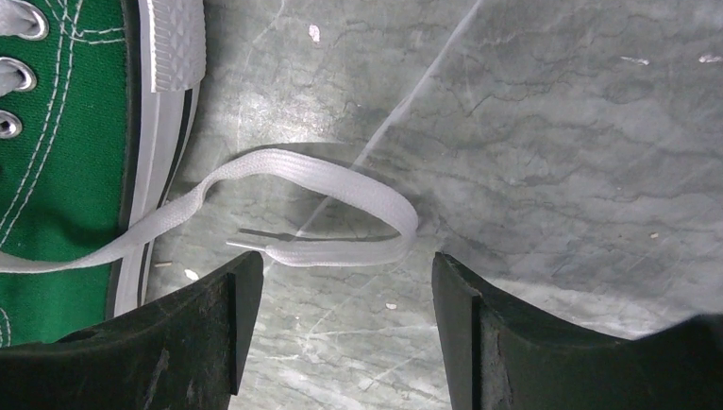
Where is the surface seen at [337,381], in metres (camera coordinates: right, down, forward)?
(-0.012, 0.090, 0.208)

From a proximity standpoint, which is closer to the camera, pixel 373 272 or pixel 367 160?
pixel 367 160

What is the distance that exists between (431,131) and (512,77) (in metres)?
0.027

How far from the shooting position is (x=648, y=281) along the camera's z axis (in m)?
0.133

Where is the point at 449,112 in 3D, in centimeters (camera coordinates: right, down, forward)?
(2.6, -2.8, 12.3)

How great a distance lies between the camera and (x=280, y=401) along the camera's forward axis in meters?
0.233

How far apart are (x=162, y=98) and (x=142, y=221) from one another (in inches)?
2.16

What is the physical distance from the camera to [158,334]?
7.7cm

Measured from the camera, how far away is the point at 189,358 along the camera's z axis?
8.8cm

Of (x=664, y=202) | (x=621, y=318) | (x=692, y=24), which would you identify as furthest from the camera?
(x=621, y=318)

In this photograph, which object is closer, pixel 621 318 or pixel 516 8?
pixel 516 8

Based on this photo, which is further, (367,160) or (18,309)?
(18,309)

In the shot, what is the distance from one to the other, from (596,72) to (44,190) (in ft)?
0.556

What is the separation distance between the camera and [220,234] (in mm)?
176

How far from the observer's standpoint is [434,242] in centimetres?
14.8

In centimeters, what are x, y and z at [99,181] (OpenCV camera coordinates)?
(-8.7, -0.8, 13.5)

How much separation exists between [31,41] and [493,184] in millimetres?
133

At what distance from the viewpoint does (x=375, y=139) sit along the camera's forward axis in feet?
0.439

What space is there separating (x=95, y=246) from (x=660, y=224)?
0.192 meters

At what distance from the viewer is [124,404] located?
0.064m

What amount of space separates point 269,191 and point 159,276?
90 mm

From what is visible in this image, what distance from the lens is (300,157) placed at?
0.144 meters

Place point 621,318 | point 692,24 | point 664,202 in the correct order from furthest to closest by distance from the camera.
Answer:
point 621,318 > point 664,202 > point 692,24
